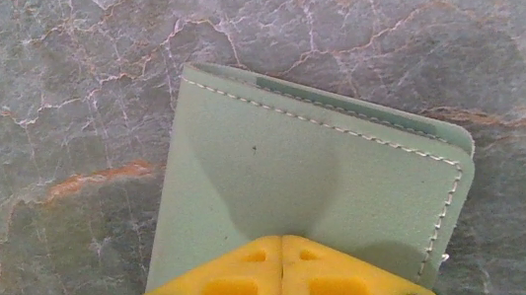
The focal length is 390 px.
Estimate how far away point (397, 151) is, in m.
0.082
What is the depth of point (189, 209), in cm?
10.3
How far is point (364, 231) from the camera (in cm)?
8.7
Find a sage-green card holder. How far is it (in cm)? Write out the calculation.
Position in the image: (272, 156)
Edge pixels: (166, 174), (455, 221)
Apparent span = sqrt((455 - 166)**2 + (221 - 174)**2) = 293 px
Real span ~ 7.2 cm
Distance = focal length * real span / apparent span = 390 * 7.2 / 293 = 9.6 cm
